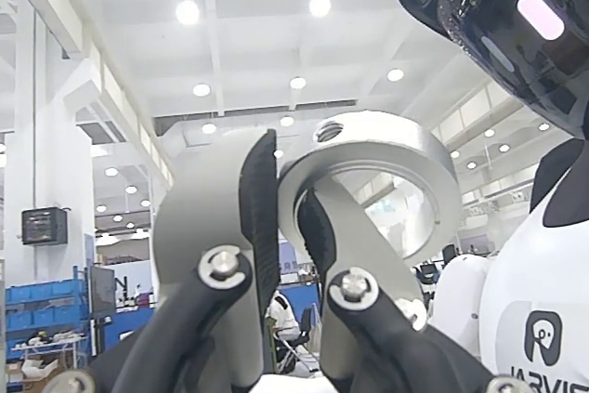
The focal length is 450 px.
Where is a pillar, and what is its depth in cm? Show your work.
Pixel: (49, 152)
Endpoints: (5, 144), (91, 145)
Size in pixels = √((91 - 5)² + (145 - 144)²) = 86 px
Physical size ≈ 126.3 cm
Distance from the camera = focal length × physical size / size in pixels = 450 × 126.3 / 86 = 660.9 cm
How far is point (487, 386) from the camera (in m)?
0.075
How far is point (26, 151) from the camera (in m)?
6.014
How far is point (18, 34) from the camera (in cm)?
587.9
